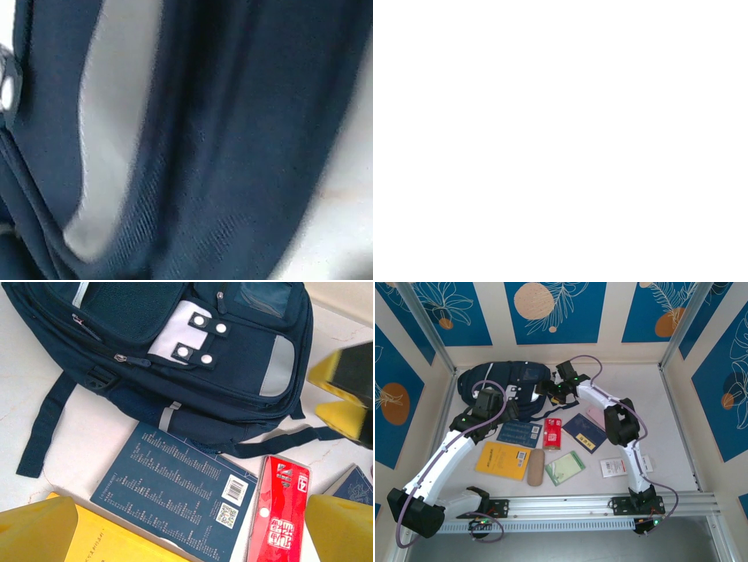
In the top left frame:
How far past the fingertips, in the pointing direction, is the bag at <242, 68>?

Around 19 mm

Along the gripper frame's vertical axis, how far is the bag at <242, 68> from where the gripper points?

39 mm up

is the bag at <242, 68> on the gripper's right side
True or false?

True

